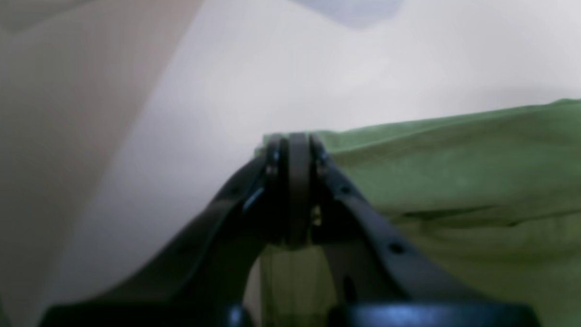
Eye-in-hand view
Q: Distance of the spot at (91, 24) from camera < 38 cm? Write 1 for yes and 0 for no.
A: 1
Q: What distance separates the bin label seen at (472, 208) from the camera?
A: This image doesn't seem to have a bin label in it.
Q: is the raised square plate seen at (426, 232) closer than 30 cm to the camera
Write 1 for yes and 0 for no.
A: I don't see any raised square plate in this image.
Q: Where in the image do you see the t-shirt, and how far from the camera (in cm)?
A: (459, 180), 18.9 cm
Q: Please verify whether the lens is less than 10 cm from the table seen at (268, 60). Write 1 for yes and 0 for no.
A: 0
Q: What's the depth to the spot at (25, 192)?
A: ~24.6 cm
